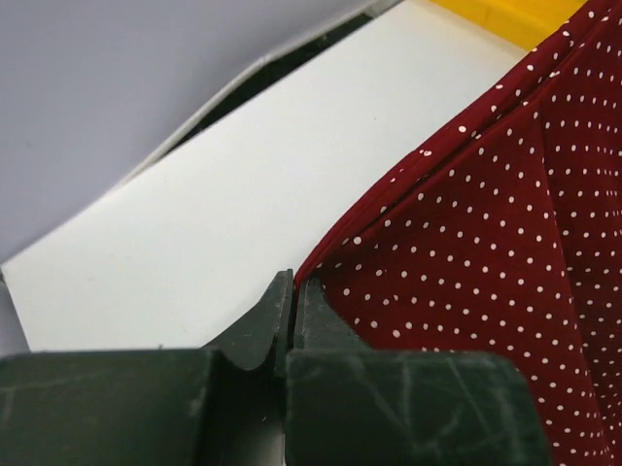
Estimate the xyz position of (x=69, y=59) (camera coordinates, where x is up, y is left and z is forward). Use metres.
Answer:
(0.235, 0.320, 0.493)

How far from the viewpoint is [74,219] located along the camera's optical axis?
0.66m

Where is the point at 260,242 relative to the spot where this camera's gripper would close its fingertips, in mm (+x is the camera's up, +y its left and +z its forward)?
(11, 75, 432)

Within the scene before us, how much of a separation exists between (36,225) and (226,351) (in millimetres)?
709

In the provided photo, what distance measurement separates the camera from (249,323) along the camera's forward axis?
9.2 centimetres

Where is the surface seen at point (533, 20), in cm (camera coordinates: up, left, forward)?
(37.6, -37.9, 64.9)

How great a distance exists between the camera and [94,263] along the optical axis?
2.003 ft

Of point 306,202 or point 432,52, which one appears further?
point 432,52

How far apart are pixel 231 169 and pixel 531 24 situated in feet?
1.87

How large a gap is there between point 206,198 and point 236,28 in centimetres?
28.0

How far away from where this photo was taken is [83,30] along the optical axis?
479 millimetres

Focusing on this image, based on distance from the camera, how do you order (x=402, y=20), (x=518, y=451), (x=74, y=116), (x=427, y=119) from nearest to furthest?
(x=518, y=451)
(x=74, y=116)
(x=427, y=119)
(x=402, y=20)

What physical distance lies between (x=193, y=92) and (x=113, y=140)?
15.4cm

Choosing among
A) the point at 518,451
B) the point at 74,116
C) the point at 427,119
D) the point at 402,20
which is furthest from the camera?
the point at 402,20

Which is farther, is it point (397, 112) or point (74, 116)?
point (397, 112)

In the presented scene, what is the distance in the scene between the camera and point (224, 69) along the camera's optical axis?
2.138 ft

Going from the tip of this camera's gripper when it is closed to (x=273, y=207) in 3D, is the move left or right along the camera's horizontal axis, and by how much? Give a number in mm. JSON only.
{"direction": "left", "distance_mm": 58}

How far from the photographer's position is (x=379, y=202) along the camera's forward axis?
145mm

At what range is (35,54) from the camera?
0.47 meters

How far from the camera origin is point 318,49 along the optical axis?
0.75 meters

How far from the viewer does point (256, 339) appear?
0.08 metres

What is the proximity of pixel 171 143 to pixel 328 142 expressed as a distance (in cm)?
28.3

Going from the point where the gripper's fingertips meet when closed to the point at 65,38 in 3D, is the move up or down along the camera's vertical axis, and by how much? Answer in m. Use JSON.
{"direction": "up", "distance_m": 0.268}

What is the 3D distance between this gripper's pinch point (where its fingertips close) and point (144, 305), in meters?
0.49

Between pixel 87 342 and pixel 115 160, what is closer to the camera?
pixel 87 342

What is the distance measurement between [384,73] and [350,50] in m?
0.09

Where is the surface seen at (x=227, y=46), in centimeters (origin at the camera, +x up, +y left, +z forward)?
(31.8, 14.2, 62.4)
